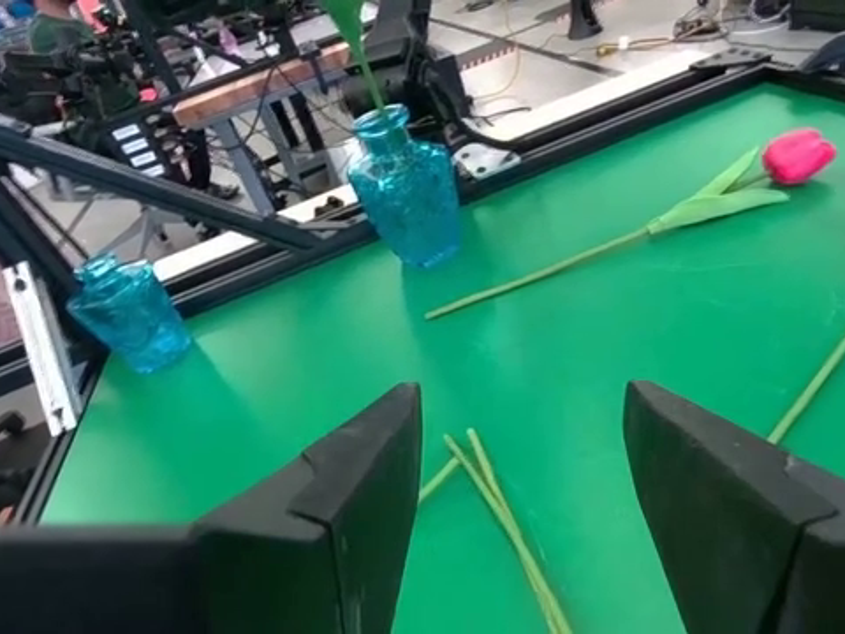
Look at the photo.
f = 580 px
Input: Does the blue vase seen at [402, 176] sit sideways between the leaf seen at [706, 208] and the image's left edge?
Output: Yes.
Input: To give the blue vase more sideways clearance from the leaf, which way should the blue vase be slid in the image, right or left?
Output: Left.
